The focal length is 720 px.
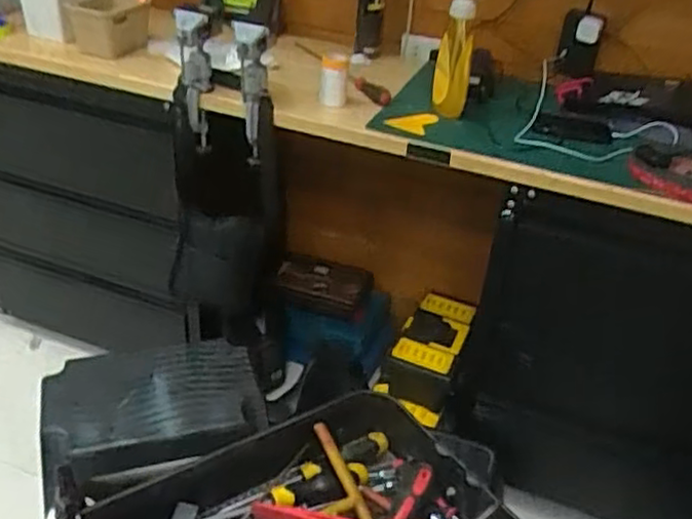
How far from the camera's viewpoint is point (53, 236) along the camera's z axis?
6.023 feet

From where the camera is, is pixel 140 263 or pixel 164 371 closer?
pixel 164 371

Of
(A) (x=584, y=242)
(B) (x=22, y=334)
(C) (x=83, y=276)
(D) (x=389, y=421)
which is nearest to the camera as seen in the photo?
(D) (x=389, y=421)

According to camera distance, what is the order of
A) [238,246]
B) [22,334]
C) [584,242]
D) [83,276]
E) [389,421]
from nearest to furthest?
1. [389,421]
2. [584,242]
3. [238,246]
4. [83,276]
5. [22,334]

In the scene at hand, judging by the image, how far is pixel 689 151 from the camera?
1299 mm

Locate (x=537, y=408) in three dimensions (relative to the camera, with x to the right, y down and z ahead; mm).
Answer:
(413, 322, 1531)

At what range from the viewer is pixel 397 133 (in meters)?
1.31

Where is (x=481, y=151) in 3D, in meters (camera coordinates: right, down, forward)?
(0.247, -0.197, 1.305)

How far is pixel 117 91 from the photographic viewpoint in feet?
4.90

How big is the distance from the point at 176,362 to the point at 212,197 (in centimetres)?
37.0

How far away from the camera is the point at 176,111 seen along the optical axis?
1464mm

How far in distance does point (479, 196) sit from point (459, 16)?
1.475 feet

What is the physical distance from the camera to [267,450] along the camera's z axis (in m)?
0.81

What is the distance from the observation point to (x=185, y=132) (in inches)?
58.93

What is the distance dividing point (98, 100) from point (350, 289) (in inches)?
31.89

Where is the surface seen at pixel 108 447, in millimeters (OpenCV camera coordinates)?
(-409, 325, 1247)

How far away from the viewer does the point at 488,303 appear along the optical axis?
1490 mm

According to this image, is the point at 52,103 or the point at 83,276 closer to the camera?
the point at 52,103

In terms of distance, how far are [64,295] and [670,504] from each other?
5.163 ft

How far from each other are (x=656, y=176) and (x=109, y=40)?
3.729 feet

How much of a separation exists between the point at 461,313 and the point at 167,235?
29.15 inches

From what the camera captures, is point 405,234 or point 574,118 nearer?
point 574,118

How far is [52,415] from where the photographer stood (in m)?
1.30
